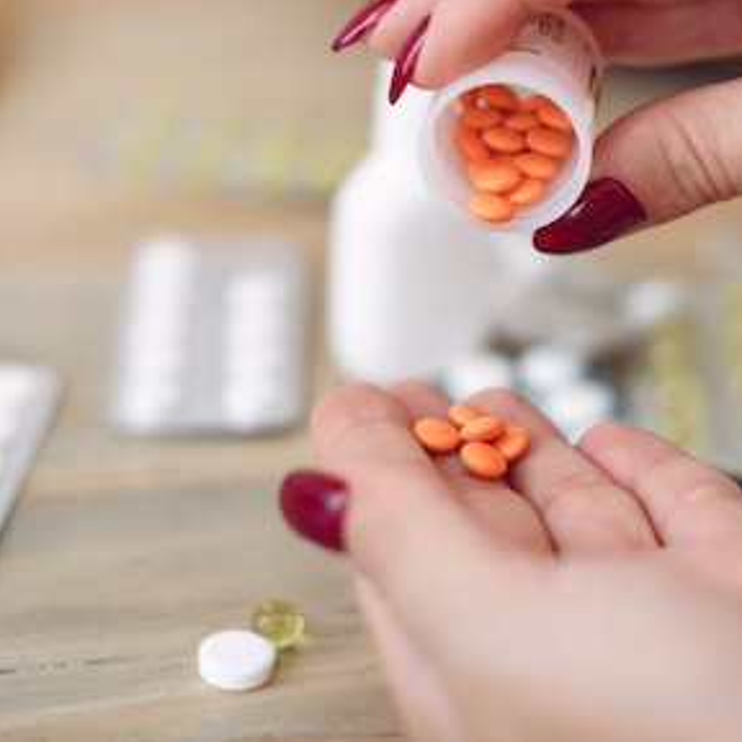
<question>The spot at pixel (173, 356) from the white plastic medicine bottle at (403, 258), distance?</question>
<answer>Best guess: 6.3 centimeters.</answer>
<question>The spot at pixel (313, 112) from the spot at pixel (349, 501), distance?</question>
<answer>Best guess: 28.5 centimeters.</answer>
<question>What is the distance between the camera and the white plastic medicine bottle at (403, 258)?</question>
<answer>Depth: 63.7 centimeters.</answer>
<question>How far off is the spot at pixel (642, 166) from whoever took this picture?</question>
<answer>Depth: 54.3 centimeters.</answer>
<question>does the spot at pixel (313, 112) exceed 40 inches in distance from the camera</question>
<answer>no</answer>
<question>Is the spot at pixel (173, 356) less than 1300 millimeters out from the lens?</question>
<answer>yes</answer>
